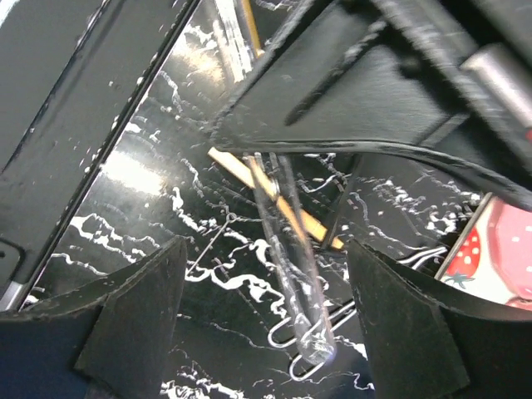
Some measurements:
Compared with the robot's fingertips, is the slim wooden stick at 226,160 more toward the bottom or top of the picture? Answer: Top.
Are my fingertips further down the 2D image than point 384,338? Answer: No.
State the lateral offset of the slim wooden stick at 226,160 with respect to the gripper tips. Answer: Left by 41mm.
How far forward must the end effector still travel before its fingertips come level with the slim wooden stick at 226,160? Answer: 166mm.
